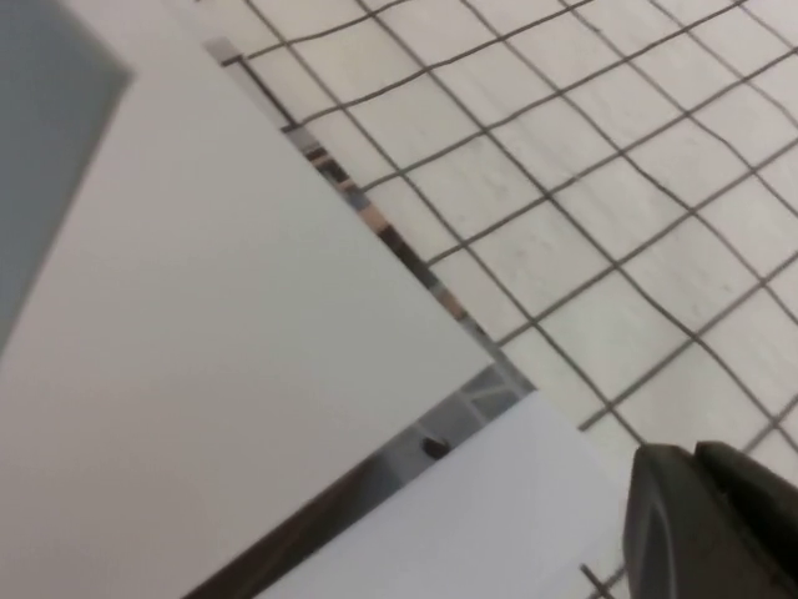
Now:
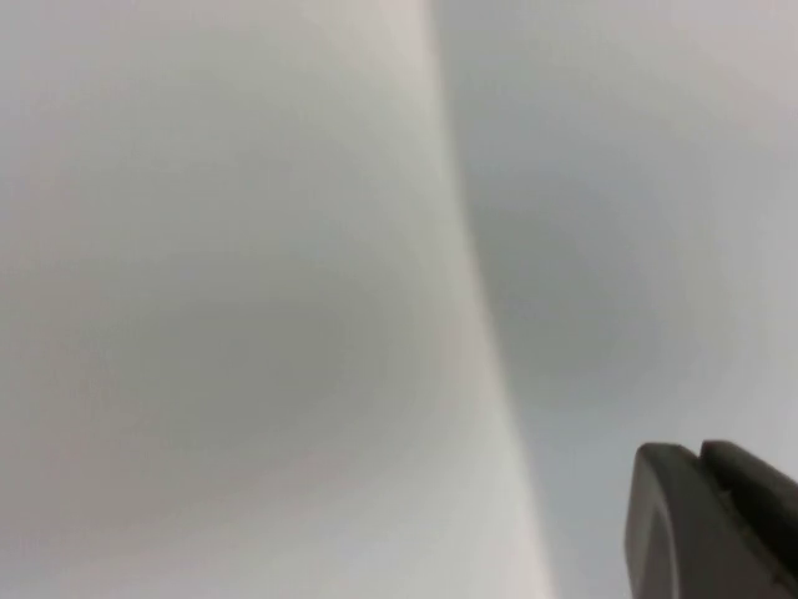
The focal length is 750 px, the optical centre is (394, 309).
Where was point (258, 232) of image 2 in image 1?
out of view
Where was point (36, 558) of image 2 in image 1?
out of view
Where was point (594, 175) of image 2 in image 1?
out of view
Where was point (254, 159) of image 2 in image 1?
out of view
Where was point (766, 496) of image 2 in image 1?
on the gripper
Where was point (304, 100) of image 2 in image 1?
out of view
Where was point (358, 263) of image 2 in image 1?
out of view
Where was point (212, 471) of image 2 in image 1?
out of view
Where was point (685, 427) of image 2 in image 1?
out of view
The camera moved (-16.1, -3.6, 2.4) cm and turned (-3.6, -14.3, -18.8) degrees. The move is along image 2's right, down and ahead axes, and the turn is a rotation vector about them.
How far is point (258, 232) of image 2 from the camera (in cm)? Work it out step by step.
Same point in image 1: out of view, so can't triangulate
Estimated depth ~ 23.2 cm
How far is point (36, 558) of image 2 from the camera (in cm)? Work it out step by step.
Same point in image 1: out of view, so can't triangulate
Estimated depth ~ 19.6 cm
